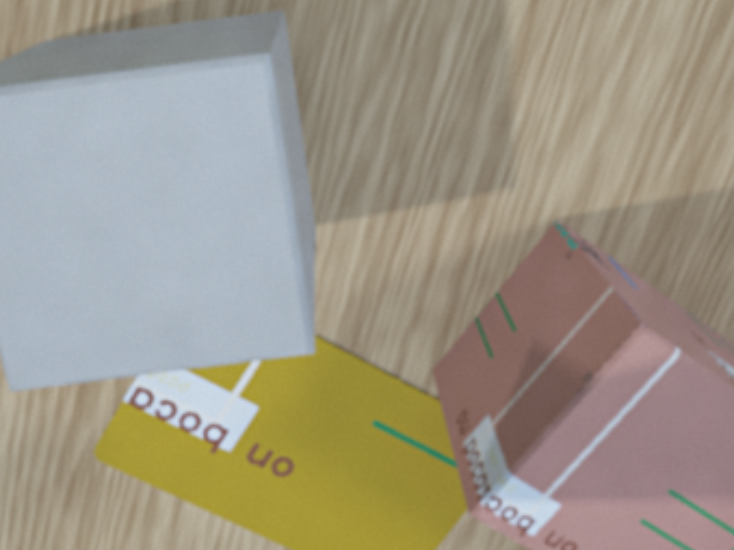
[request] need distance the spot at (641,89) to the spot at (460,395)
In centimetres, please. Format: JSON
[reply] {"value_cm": 7.3}
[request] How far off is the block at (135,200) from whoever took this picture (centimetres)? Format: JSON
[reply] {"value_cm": 11.7}
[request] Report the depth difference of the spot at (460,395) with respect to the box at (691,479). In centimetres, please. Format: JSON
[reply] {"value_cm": 2.8}
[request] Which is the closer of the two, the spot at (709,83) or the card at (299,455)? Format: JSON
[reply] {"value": "spot at (709,83)"}
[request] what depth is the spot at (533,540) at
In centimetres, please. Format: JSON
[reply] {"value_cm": 15.2}
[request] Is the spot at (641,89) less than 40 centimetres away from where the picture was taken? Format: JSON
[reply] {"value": true}
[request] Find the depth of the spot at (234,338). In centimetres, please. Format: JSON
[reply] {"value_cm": 12.6}
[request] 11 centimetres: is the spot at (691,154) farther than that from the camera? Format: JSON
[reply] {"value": true}
